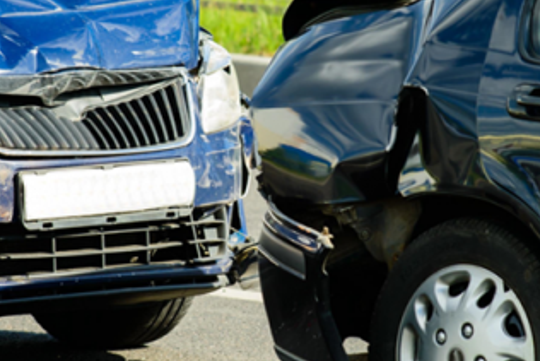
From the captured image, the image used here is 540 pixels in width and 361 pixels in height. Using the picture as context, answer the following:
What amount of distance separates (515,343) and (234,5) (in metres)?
15.7

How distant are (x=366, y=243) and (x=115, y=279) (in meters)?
1.20

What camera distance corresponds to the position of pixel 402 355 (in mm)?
9276

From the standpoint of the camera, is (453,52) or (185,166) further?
(185,166)

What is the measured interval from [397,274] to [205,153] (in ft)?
6.31

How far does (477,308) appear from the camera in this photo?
901cm

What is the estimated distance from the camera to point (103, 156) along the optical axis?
1058 centimetres

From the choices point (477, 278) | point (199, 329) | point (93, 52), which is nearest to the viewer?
point (477, 278)

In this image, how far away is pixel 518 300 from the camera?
888 centimetres

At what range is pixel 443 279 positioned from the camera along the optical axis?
9.18 metres

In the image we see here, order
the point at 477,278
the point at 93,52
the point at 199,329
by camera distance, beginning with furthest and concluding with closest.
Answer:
the point at 199,329 > the point at 93,52 > the point at 477,278

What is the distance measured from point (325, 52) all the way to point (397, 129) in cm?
64

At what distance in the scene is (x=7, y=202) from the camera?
10267 mm

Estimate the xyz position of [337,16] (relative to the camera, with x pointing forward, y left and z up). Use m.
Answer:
(10.16, -0.19, 0.46)

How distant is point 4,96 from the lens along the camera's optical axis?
1036cm

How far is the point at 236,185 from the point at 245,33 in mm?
12946

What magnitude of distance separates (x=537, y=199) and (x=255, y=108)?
1666 mm

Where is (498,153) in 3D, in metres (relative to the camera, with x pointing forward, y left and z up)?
(8.94, -0.56, 0.07)

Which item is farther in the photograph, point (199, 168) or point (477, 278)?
point (199, 168)

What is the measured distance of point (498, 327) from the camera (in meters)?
8.91

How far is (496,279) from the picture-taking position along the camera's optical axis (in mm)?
8976

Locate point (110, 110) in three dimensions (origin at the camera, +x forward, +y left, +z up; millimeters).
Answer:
(10711, 468, 205)

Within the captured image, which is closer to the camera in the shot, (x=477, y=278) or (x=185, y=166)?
(x=477, y=278)
